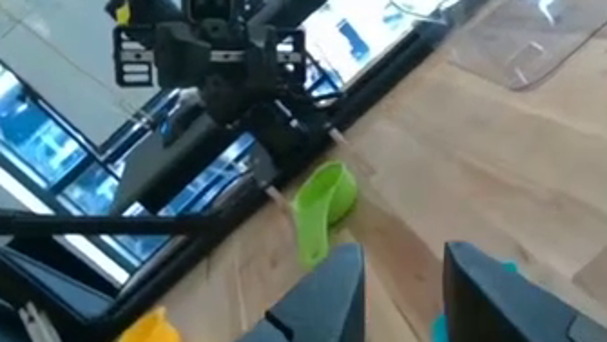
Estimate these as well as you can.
Quick one: the surface at [283, 69] or the surface at [69, 321], which is farther out from the camera? surface at [69, 321]
How far does the surface at [390, 109] lie from the point of view of this shot? Measure in mm. No need to be exact. 696
Now determine: the surface at [283, 105] or the surface at [67, 174], which is farther from the camera? surface at [67, 174]
How far does the camera sit from the surface at [194, 152]? Measure in mm. No need to be exact. 1141
Give the depth of the surface at [265, 207] relative to the camera. Measure in mm. No need to be exact. 751
